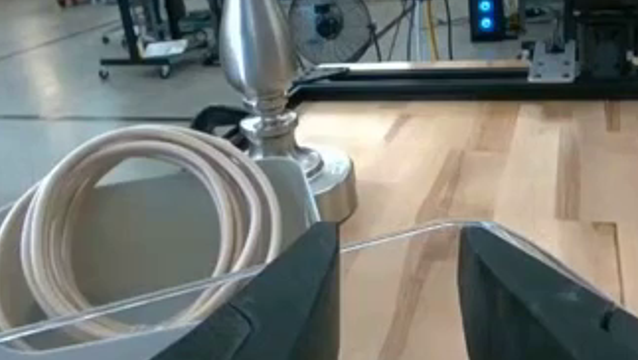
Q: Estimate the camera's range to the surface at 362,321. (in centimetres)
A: Approximately 37.2 centimetres.
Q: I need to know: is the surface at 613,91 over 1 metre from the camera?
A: No.
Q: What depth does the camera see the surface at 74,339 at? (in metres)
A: Approximately 0.337 metres.
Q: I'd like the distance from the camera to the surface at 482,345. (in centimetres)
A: Approximately 9.3 centimetres.
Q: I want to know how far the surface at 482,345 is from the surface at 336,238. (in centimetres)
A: Approximately 2.7 centimetres.
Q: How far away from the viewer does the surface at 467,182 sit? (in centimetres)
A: Approximately 49.3 centimetres.
